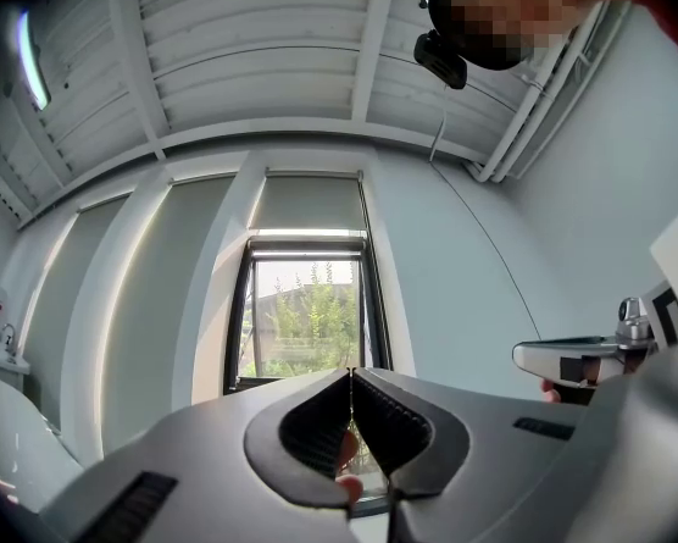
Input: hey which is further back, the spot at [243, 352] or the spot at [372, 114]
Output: I think the spot at [372, 114].
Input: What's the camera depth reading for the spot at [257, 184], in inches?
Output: Looks like 47.5 inches.
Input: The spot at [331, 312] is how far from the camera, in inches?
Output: Roughly 45.5 inches from the viewpoint.
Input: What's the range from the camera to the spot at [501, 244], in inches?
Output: Around 37.0 inches.
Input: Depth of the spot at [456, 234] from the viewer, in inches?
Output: I'd say 36.2 inches.
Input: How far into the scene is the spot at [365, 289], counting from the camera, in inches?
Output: Close to 39.1 inches.
